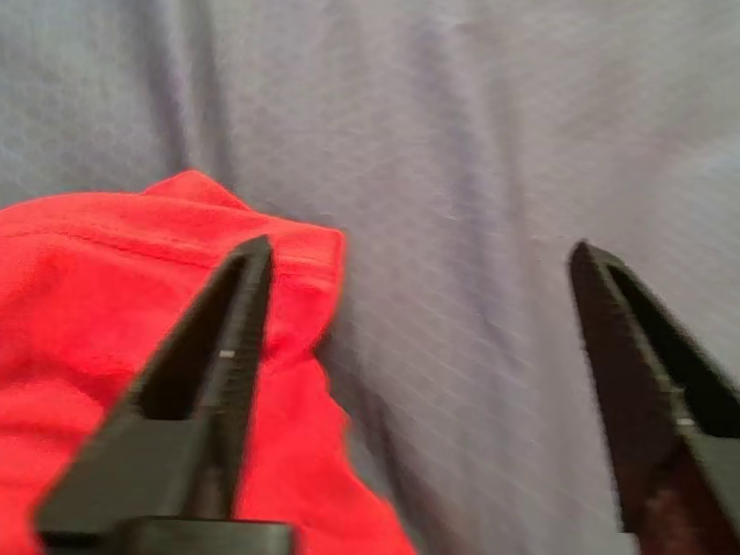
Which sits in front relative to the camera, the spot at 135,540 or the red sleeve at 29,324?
spot at 135,540

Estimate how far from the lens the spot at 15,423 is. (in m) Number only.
0.144

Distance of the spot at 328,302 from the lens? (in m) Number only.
0.192

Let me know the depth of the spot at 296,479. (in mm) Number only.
170

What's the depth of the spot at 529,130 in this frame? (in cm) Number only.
23.5

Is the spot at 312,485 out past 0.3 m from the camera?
no

